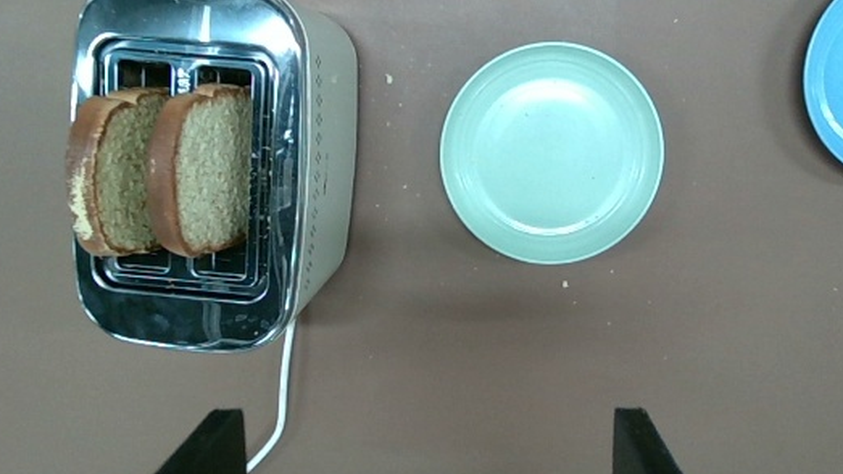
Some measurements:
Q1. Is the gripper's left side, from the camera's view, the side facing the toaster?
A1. Yes.

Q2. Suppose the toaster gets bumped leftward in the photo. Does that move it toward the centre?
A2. No.

